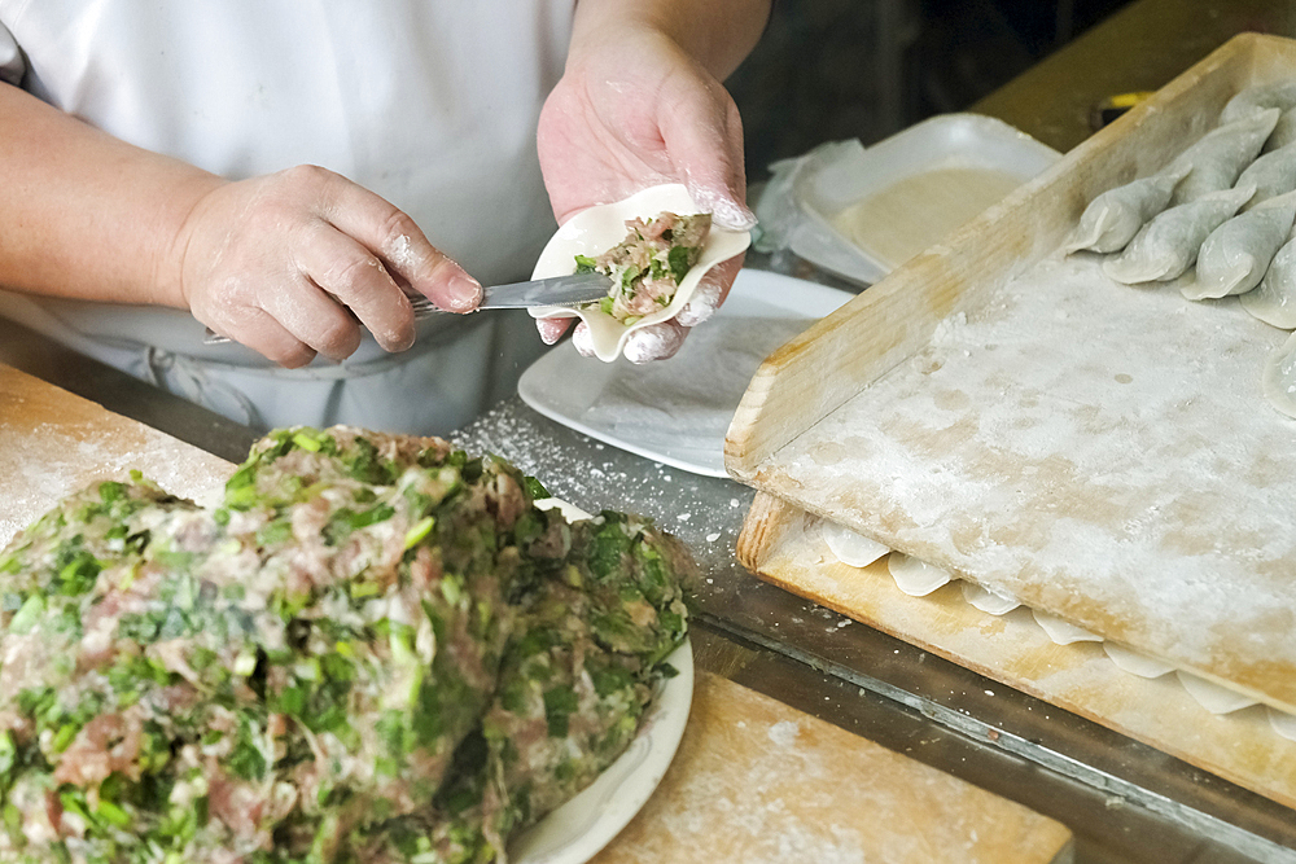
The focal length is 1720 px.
Checking: how far is the metal spatula at pixel <513, 295> from the pleated dumpling at pixel <1174, 238>? Give it in mm. Answer: Around 319 millimetres, point to point.
How far into the scene is the pleated dumpling at pixel <1174, 238>, counting from the camera? Give it in mm. Answer: That's 820 millimetres.
Any idea how far the point at <1148, 675> is from the dumpling wrapper at pixel <613, 232>? Give it in mm. Answer: About 336 millimetres, straight-line.
So how much further back is the dumpling wrapper at pixel <613, 232> than the point at <1148, 675>, then? Give it in mm. Answer: The dumpling wrapper at pixel <613, 232> is 186 millimetres farther back.
Tell me the distance from the viewpoint to the white ceramic plate at pixel <683, 381>. Give it in mm. Answer: Depth: 858 millimetres.
From the camera, how far is the metal spatula at pixel <513, 295>? Give it in mm. Answer: Roughly 748 millimetres from the viewpoint.
